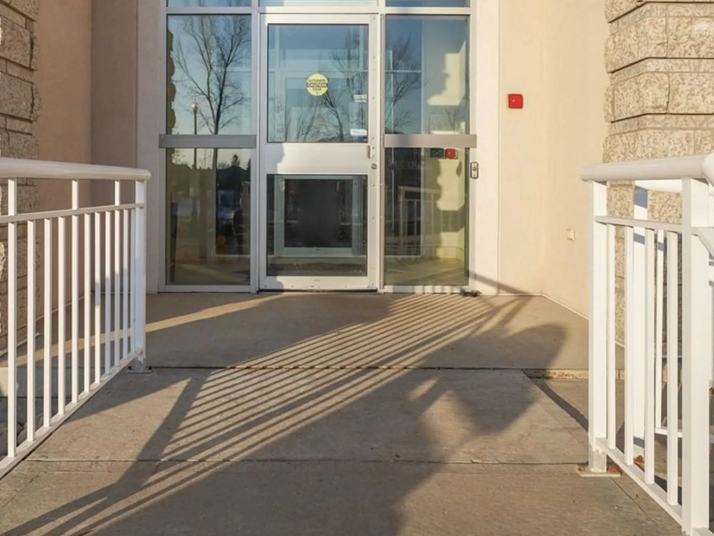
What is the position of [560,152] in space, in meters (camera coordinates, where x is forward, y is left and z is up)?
(5.14, -1.48, 0.86)

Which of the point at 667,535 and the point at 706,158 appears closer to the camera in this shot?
the point at 706,158

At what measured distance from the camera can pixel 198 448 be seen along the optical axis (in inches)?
99.9

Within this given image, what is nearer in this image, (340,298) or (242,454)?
(242,454)

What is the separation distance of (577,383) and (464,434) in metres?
0.99

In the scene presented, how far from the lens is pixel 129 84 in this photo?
5.35 meters

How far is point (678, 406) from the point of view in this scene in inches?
84.5

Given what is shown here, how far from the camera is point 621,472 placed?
7.99 ft

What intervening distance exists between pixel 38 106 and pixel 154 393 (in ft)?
6.14

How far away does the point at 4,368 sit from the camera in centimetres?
330

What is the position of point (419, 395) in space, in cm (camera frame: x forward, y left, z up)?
(319, -27, -55)

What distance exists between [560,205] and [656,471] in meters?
2.93

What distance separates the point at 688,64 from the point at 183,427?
291cm

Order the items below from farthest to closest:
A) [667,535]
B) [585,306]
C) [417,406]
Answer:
[585,306]
[417,406]
[667,535]

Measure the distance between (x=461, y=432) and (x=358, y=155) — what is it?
322 cm

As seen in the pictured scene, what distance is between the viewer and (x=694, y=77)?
11.4 feet

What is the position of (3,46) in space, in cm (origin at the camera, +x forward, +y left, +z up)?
(337, 179, 112)

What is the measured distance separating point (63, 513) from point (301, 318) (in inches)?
108

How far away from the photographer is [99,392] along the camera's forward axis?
3.12m

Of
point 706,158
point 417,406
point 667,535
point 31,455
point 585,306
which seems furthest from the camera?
point 585,306

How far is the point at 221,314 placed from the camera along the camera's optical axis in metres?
4.79

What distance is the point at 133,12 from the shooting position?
5293 mm

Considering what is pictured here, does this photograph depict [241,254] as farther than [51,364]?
Yes
